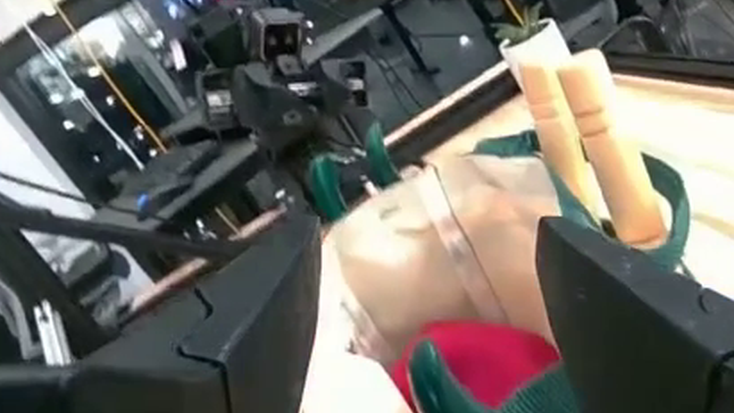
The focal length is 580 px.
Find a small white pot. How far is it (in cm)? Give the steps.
Location: (549, 36)
Opposite edges: (510, 66), (563, 37)
Apparent size = √((563 − 510)² + (66 − 37)²) = 60 px
True size ≈ 7.5 cm
Depth = focal length × true size / apparent size = 580 × 7.5 / 60 = 72.5 cm
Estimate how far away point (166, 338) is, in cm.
6.2
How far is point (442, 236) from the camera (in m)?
0.297
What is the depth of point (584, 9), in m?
3.640
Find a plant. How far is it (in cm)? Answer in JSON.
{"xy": [513, 33], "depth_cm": 73.4}
